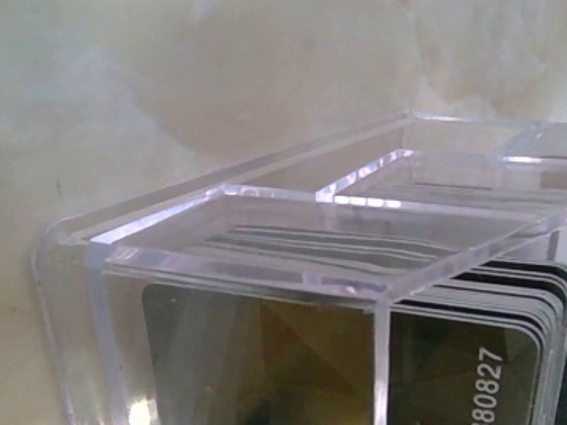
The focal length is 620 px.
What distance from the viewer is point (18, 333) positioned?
8.4 centimetres

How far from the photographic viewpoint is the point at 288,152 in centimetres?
11.9

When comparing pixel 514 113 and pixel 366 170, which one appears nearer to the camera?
pixel 366 170

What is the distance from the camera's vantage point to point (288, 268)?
3.21 inches

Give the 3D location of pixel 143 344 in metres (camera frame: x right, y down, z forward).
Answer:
(-0.021, 0.020, 0.091)

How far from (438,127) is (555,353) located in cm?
9.3

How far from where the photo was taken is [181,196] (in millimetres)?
102

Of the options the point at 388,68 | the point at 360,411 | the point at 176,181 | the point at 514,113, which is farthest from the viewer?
the point at 514,113

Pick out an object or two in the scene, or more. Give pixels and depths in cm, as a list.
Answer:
- dark cards [464,372]: 7.6 cm

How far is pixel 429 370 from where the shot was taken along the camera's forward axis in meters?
0.078

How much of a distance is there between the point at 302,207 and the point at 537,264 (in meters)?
0.039

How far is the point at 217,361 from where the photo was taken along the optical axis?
0.084 meters

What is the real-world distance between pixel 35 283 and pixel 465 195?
71mm

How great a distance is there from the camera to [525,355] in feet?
0.240

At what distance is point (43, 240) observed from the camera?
0.279 ft

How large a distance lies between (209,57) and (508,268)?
0.183 ft

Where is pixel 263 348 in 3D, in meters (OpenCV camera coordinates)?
(-0.003, 0.018, 0.080)

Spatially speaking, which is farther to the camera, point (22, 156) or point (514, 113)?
point (514, 113)
